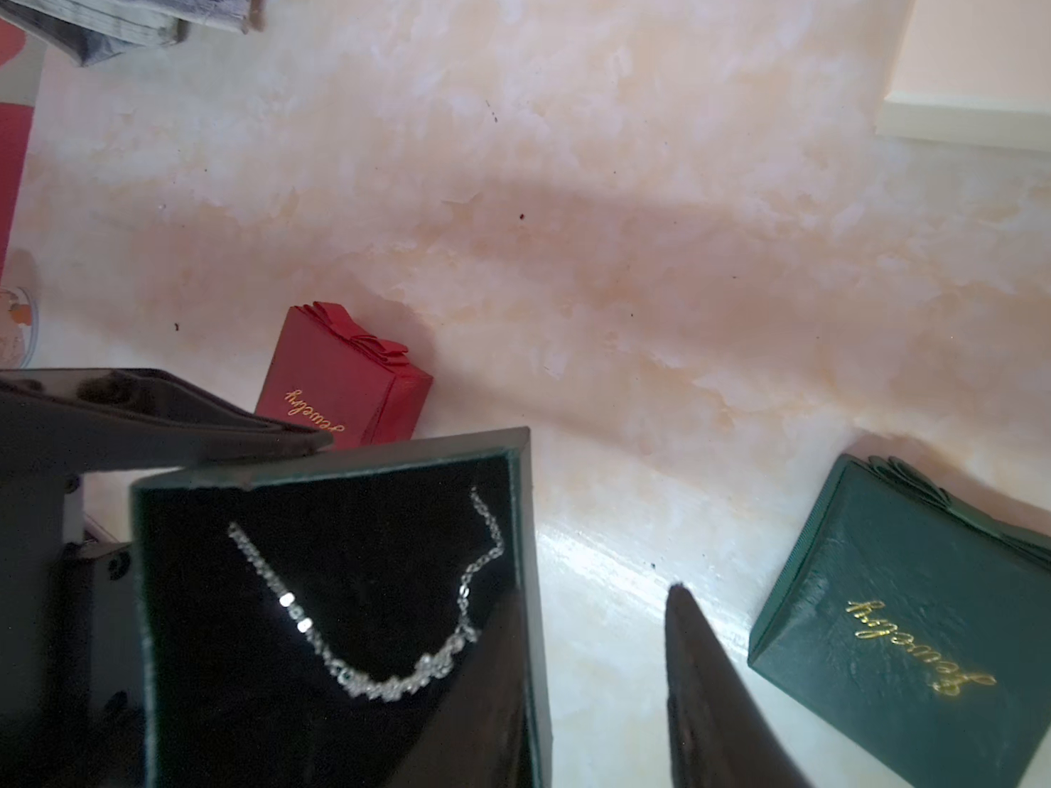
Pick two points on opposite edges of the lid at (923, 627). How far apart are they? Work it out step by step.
Actual size ~ 8.7 cm
Opposite edges: (854, 741), (991, 518)
Size in pixels = sqrt((991 - 854)**2 + (741 - 518)**2) = 262 px
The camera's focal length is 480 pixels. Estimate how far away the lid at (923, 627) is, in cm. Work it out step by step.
Distance = focal length * actual size / size in pixels = 480 * 8.7 / 262 = 15.9 cm
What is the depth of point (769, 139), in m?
0.209
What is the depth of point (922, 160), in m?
0.188
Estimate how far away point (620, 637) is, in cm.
22.1
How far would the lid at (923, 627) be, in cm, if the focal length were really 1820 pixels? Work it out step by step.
Distance = focal length * actual size / size in pixels = 1820 * 8.7 / 262 = 60.4 cm
